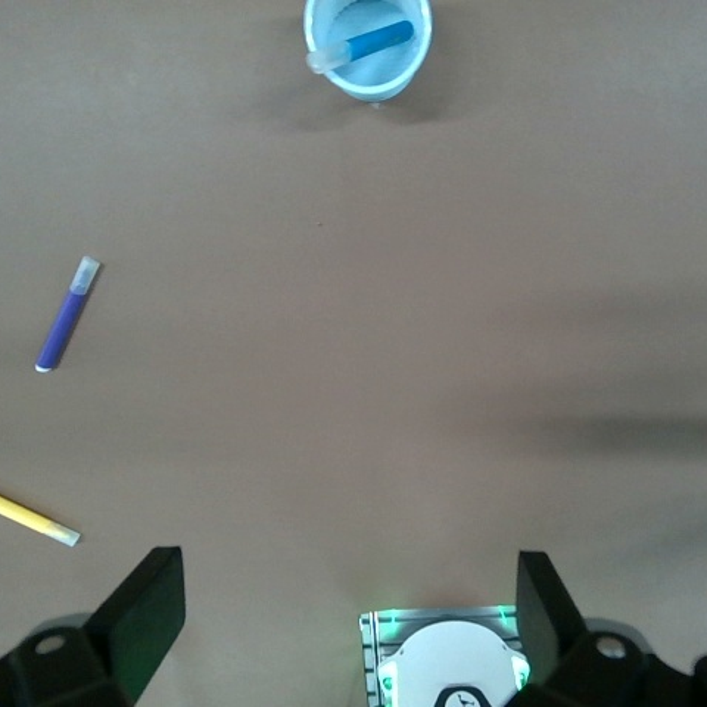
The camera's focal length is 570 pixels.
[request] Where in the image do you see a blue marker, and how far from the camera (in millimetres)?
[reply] (363, 44), 436 mm
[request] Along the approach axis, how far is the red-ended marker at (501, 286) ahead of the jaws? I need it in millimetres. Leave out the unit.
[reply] Not found
